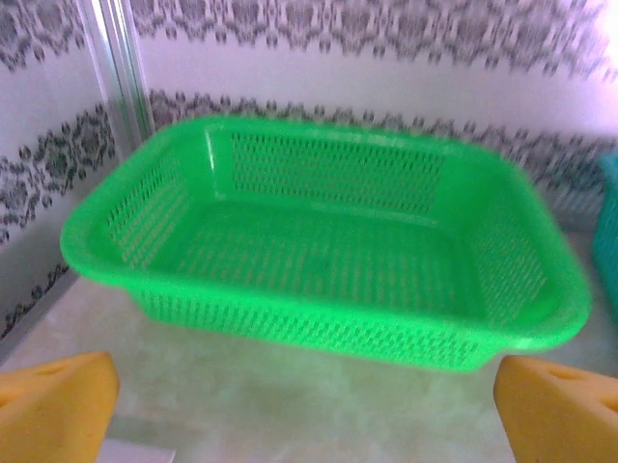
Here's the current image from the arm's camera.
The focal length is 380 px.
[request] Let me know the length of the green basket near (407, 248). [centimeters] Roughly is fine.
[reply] approximately 37 cm
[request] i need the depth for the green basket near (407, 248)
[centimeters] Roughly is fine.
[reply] approximately 41 cm
